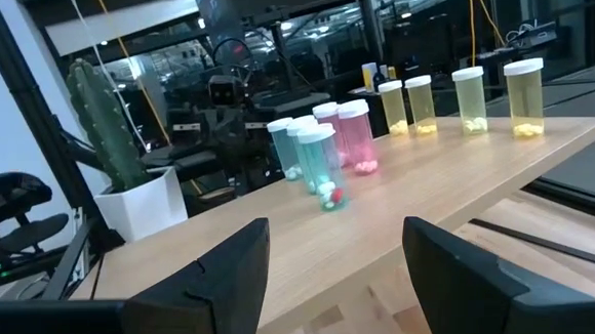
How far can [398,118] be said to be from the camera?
39.5 cm

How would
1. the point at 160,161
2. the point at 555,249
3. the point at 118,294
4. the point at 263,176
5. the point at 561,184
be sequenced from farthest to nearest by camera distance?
the point at 160,161 > the point at 263,176 > the point at 561,184 > the point at 555,249 > the point at 118,294

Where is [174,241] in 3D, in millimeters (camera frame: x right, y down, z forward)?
(-103, 63, 282)

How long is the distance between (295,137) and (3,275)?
0.82 m

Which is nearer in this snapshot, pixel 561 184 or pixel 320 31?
pixel 561 184

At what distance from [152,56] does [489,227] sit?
391.8 cm

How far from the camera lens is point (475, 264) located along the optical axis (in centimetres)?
6.9

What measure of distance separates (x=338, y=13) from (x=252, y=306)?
391.2cm

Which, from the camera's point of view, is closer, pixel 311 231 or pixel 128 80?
pixel 311 231

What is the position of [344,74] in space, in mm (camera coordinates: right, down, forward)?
(524, -1031, 3694)

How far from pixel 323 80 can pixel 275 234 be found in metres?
3.63

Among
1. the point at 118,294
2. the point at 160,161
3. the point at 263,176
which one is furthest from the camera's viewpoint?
the point at 160,161

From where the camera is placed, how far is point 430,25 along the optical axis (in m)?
2.29

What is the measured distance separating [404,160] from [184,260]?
209 mm

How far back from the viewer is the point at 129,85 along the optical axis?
368.3 cm

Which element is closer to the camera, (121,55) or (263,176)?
(263,176)

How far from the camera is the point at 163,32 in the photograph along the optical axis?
361.3 centimetres

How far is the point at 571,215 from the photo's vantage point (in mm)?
390

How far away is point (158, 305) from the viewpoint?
42mm

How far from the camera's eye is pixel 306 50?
3648mm

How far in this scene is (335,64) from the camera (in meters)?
3.70

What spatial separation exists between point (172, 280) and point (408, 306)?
1.051 feet

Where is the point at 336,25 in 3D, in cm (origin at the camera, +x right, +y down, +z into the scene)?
(43.3, -154.0, 360.6)
